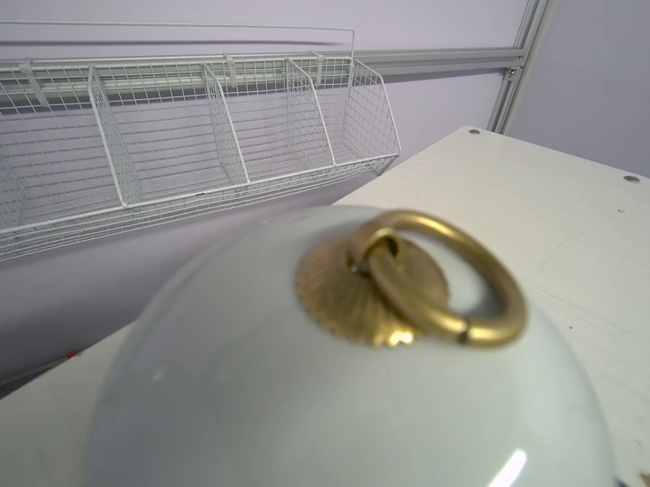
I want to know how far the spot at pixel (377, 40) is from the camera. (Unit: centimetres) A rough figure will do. 47 cm
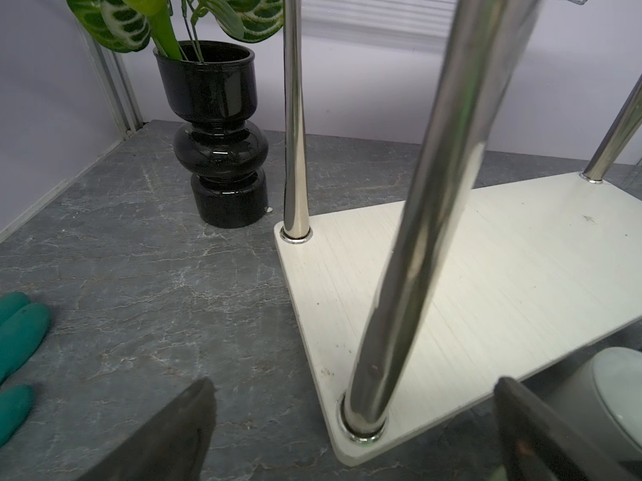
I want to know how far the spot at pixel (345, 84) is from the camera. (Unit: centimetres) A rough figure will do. 56 cm
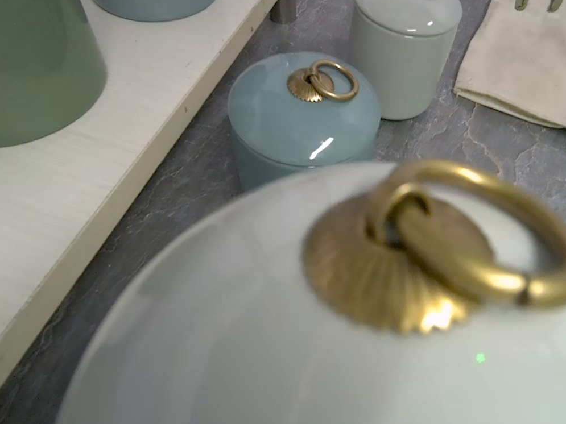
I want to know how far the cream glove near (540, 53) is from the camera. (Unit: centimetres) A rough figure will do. 32 cm
